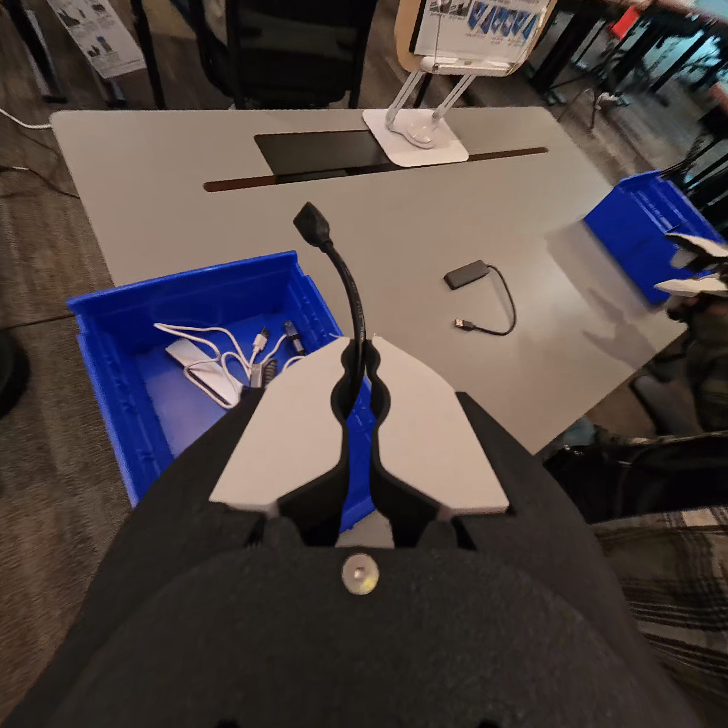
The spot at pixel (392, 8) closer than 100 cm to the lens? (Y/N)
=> N
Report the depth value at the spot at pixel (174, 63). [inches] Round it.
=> 61
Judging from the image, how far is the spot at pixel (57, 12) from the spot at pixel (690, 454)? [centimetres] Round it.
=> 218
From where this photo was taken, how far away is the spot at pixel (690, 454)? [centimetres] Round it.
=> 44
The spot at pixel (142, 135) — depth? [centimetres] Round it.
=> 47
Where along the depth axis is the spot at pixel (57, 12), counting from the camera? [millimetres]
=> 1086
